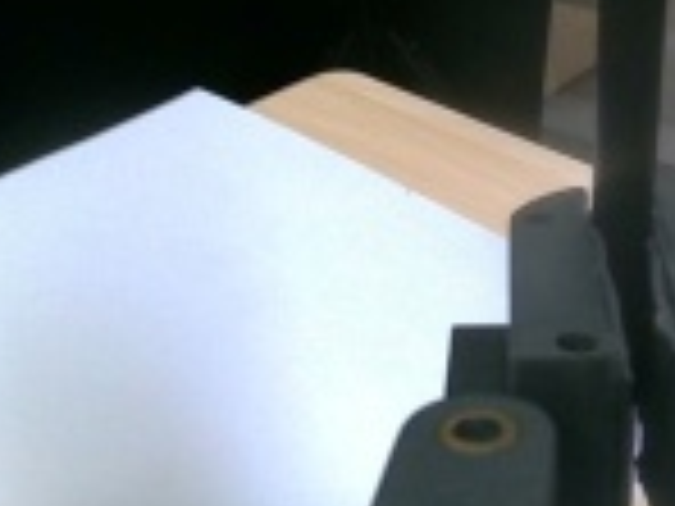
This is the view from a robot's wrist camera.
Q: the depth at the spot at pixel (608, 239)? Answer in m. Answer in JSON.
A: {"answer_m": 0.097}
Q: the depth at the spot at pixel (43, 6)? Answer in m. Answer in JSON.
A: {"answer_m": 0.922}
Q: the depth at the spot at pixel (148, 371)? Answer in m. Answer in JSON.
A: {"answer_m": 0.411}
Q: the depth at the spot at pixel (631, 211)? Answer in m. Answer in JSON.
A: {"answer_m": 0.094}
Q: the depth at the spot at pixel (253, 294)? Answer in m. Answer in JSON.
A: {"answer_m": 0.442}
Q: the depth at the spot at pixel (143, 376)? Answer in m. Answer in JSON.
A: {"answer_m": 0.410}
